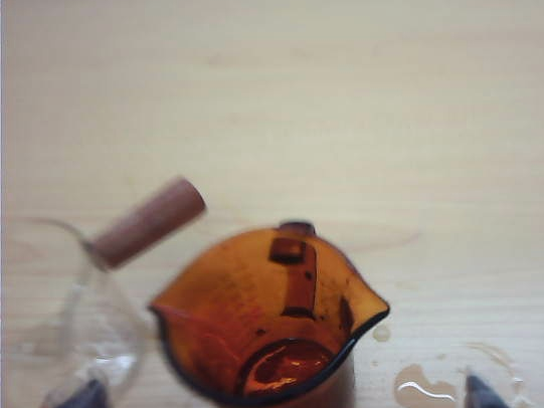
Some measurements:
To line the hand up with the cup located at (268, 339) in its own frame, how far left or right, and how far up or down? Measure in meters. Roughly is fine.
Left: 0.02 meters / down: 0.06 meters.
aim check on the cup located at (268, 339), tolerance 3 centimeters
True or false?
False.
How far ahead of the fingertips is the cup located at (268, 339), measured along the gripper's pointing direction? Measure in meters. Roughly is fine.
0.07 meters.
